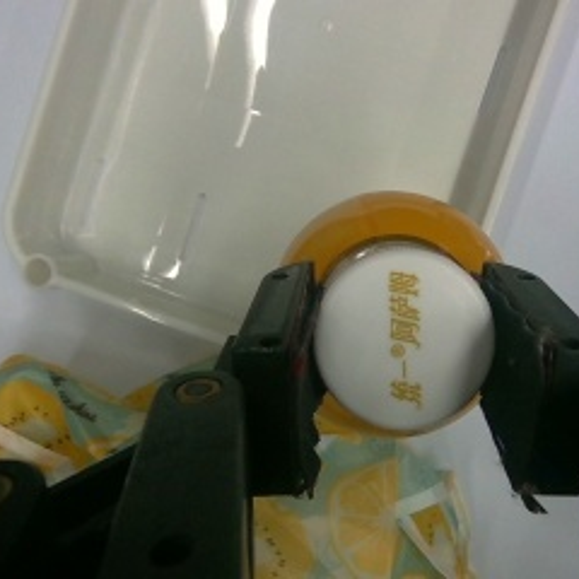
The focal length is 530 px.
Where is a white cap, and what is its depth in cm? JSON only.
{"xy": [404, 334], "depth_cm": 9.3}
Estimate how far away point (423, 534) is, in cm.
23.2
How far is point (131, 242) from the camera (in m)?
0.27
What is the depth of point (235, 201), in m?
0.26
